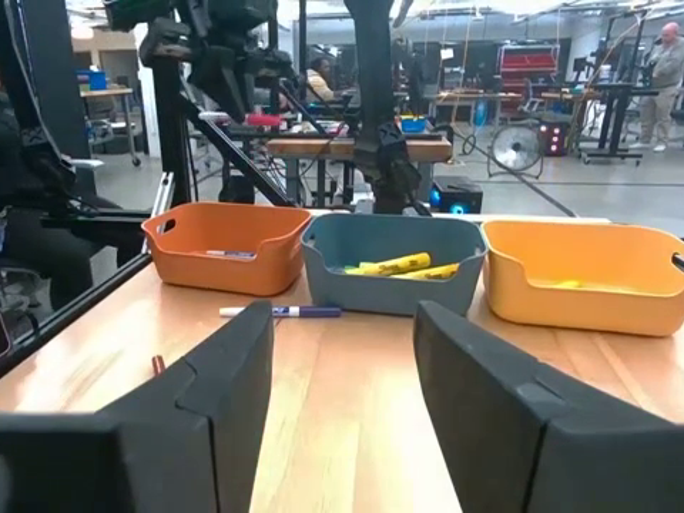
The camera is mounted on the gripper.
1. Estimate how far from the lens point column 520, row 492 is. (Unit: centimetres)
6.6cm
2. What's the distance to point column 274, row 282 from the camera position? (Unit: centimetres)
56.2cm
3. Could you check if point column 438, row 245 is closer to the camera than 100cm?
yes
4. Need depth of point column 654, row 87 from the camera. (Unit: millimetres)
3949mm
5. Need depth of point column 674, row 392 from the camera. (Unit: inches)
16.6in
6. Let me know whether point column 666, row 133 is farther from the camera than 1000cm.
no
